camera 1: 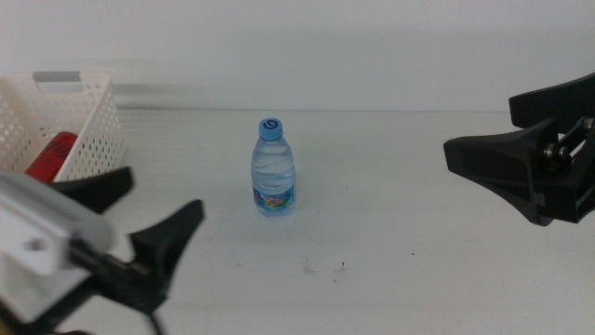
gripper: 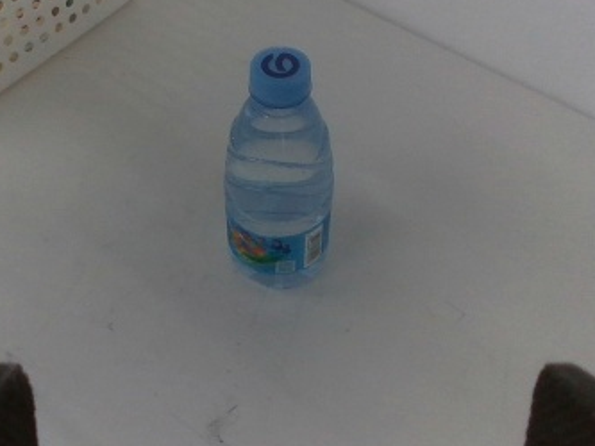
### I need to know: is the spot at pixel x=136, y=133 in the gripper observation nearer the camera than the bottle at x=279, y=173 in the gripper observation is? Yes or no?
no

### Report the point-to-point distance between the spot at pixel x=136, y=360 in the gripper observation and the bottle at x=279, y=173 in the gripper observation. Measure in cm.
15.1 cm

